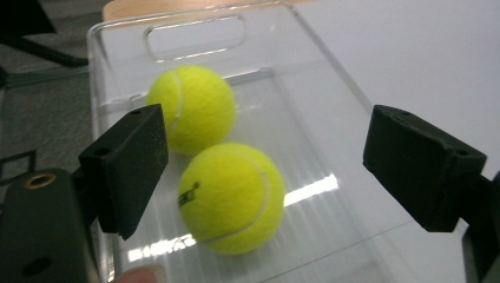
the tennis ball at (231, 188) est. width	6.3 cm
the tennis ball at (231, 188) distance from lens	14.5 cm
